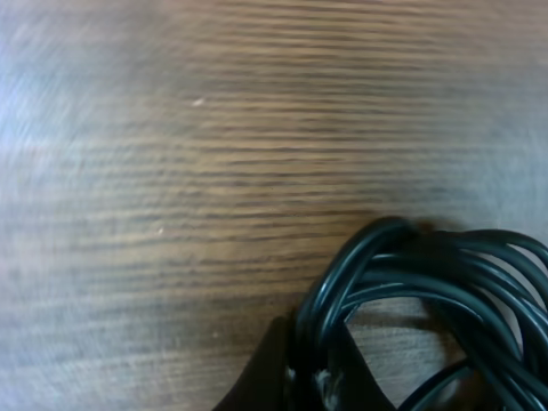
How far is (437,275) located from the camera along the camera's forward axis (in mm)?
95

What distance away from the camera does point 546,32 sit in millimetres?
98

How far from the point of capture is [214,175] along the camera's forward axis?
3.79 inches

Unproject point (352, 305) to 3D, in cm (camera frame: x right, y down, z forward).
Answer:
(2.0, 2.6, 9.5)

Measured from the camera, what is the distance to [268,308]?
0.104 metres

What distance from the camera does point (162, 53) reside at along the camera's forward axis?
9.0 centimetres

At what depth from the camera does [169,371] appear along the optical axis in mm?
104

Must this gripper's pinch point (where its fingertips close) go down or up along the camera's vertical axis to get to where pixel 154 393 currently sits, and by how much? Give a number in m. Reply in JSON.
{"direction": "down", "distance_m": 0.018}

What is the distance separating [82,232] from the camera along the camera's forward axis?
0.314 ft

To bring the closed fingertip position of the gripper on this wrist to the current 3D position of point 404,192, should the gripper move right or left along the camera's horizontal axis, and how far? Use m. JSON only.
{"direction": "right", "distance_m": 0.029}

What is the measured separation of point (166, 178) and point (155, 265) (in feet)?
0.075

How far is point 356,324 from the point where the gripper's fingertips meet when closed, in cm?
1.8

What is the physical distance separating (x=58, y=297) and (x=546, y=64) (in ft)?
0.484

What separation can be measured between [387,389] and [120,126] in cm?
10.5

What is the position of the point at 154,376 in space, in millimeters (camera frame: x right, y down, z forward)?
(-32, 47, 104)

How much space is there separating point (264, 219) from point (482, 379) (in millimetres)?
85

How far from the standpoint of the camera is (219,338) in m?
0.104

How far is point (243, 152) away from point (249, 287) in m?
0.036

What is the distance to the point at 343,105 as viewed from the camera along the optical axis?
96 millimetres

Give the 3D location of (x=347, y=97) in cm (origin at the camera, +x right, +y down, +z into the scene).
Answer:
(1.9, -2.8, 9.6)

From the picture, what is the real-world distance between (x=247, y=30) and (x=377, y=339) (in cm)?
9.2

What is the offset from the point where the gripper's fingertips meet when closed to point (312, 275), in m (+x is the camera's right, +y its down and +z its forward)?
(0.002, -0.014, 0.009)
